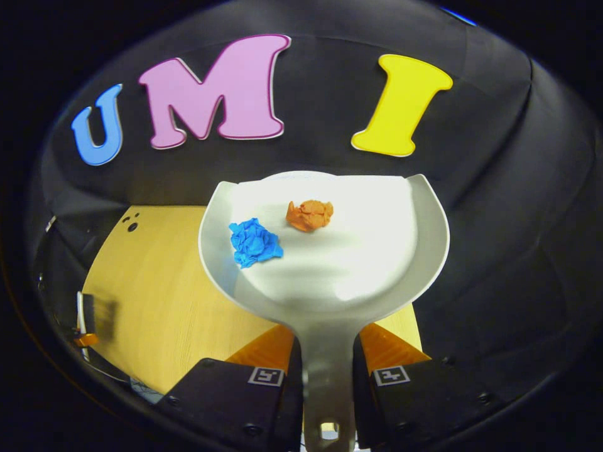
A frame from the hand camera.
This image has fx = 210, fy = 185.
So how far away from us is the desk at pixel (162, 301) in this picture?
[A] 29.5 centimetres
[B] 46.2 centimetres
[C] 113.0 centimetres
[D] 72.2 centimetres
[A] 29.5 centimetres
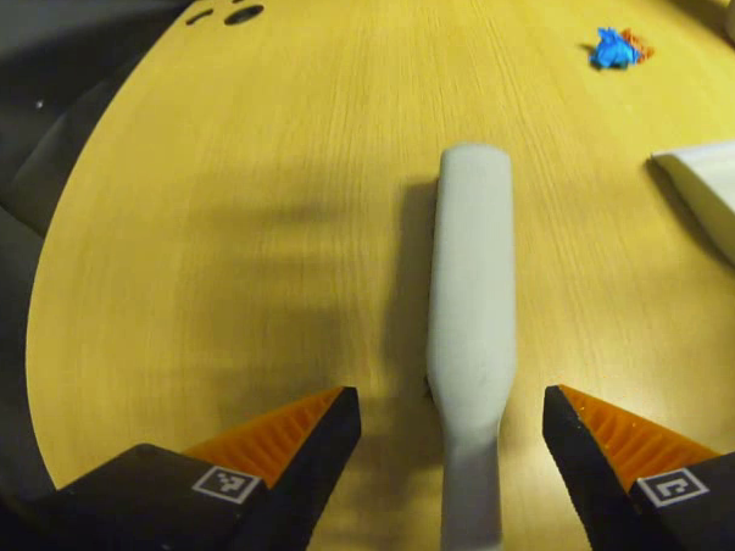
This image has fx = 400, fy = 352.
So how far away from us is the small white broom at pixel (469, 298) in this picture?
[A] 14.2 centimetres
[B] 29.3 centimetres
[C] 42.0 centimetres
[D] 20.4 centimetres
[A] 14.2 centimetres
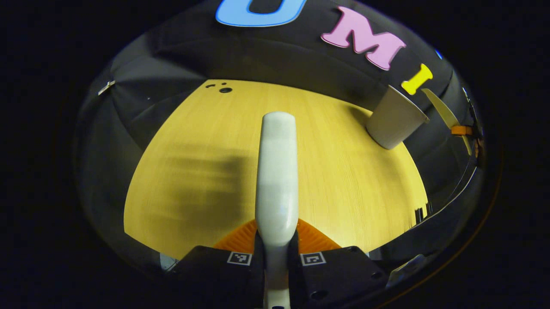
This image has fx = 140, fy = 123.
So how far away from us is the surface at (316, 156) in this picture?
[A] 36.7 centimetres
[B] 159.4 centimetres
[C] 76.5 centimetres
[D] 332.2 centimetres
[A] 36.7 centimetres
